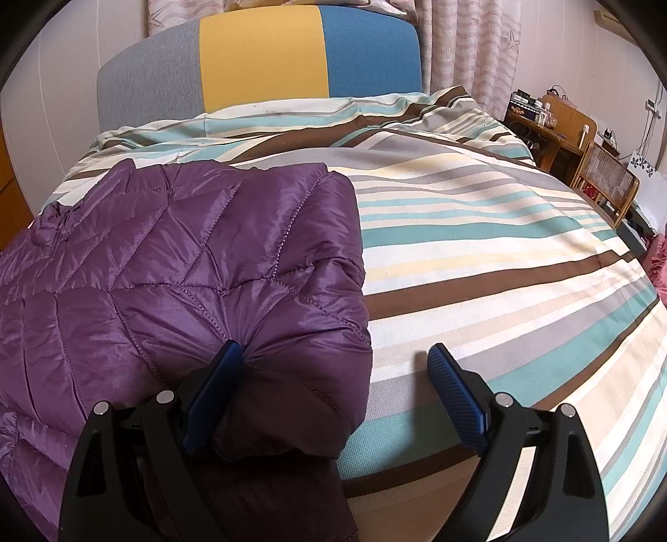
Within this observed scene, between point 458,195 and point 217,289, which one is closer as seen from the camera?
point 217,289

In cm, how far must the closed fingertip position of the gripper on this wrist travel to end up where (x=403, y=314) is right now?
4.0

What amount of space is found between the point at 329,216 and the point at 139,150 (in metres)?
0.581

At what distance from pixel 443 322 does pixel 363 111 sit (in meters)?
0.723

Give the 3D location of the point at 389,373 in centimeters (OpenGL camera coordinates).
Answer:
(2.5, -4.2, -11.0)

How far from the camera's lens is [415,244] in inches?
6.57

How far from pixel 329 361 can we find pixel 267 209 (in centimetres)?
8.5

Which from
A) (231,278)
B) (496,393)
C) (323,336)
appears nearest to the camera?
(496,393)

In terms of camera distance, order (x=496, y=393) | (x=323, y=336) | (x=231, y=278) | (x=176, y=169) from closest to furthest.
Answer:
1. (x=496, y=393)
2. (x=323, y=336)
3. (x=231, y=278)
4. (x=176, y=169)

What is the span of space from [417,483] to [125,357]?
0.141 metres

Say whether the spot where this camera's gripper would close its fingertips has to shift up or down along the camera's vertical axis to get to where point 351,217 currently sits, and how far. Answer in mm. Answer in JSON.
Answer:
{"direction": "up", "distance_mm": 69}

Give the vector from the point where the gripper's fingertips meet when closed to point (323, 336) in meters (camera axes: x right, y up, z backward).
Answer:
(-0.005, 0.014, 0.030)

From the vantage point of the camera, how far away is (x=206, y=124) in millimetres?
528

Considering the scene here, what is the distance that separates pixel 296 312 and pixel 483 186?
0.214 metres

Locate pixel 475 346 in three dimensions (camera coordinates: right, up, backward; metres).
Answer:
(0.075, -0.035, -0.118)

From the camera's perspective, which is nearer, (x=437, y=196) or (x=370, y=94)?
(x=437, y=196)

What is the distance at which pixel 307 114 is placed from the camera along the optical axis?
2.041 ft

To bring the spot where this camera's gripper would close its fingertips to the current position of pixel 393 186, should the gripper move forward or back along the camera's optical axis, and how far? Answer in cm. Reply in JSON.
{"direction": "forward", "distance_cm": 8.2}

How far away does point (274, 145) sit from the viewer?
0.862 ft

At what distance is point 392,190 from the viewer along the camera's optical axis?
0.208 m

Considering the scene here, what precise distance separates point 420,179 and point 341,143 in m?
0.096

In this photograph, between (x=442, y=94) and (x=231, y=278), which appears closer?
(x=231, y=278)

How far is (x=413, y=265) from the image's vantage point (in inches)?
6.08

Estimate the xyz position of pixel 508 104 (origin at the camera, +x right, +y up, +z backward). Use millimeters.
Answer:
(905, 911, -865)

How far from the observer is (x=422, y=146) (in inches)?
8.81

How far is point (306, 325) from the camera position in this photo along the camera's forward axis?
10.2cm

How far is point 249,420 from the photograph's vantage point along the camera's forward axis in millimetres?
81
